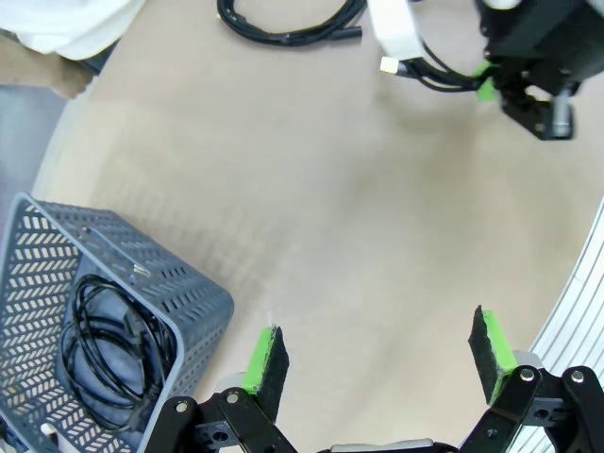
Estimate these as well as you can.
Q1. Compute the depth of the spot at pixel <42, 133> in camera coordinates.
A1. Roughly 149.6 centimeters.

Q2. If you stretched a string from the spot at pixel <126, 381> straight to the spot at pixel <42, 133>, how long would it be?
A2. 186.4 centimeters

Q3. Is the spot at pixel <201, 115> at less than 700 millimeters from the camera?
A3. Yes.

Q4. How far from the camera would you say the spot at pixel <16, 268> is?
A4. The depth is 26.2 centimeters.

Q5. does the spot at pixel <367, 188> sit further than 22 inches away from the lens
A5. No.

